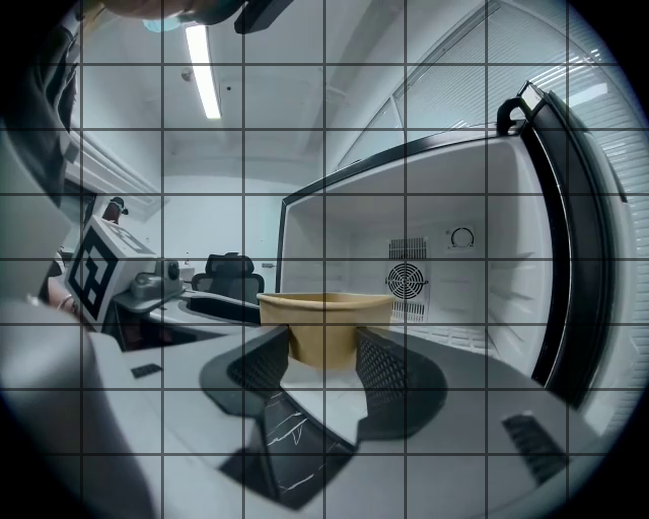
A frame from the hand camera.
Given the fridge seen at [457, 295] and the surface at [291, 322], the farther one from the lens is the fridge seen at [457, 295].
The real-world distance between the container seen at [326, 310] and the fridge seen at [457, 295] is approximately twelve inches.
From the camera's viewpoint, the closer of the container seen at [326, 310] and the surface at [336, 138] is the container seen at [326, 310].
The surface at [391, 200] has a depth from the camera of nine inches.
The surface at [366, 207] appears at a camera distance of eleven inches.
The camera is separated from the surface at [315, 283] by fourteen inches.
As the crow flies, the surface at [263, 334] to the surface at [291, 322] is one inch.
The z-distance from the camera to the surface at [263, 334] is three inches.
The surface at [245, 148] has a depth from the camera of ninety-two inches.
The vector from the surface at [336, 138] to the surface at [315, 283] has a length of ninety-one inches.
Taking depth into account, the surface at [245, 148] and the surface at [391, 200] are one hundred twenty-eight inches apart.
